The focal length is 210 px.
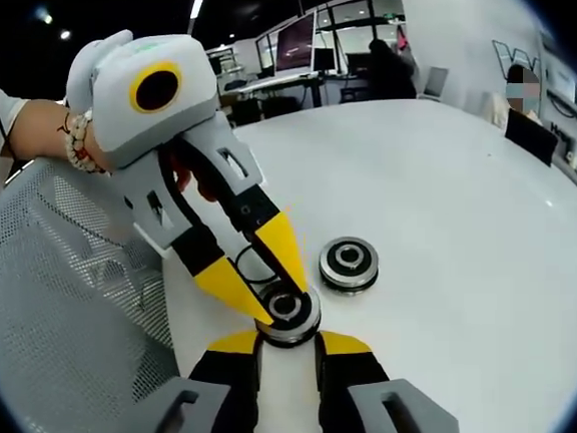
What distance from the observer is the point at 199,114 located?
113mm

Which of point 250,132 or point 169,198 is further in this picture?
point 250,132

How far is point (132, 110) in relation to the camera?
7.5cm

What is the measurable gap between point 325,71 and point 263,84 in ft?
7.582

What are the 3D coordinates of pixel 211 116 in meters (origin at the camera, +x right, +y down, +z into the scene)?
(-0.051, -0.068, 0.125)

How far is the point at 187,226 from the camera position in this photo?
0.104 m

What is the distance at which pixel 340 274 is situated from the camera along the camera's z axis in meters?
0.132

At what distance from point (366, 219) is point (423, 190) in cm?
9.7

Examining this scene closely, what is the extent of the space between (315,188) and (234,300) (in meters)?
0.171

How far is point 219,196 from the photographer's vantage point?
131mm

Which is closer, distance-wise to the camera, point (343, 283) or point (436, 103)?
point (343, 283)

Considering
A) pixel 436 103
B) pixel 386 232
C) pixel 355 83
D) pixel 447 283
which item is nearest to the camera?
pixel 447 283

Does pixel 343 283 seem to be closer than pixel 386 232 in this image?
Yes

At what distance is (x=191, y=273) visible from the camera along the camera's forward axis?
9.7 cm

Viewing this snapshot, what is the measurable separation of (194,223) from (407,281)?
150 mm

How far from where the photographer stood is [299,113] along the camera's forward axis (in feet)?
1.863

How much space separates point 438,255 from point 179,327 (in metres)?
0.218

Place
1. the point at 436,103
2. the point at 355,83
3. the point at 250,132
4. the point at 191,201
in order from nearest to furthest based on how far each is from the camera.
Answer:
the point at 191,201 → the point at 250,132 → the point at 436,103 → the point at 355,83

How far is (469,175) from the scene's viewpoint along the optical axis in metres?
0.234

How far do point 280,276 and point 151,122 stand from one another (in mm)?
117

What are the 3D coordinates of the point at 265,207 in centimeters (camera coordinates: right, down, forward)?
(-1.3, -0.5, 12.1)

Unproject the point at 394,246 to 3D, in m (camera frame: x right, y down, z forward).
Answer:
(0.090, 0.024, 0.163)

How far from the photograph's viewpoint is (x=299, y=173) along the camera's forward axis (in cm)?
27.7
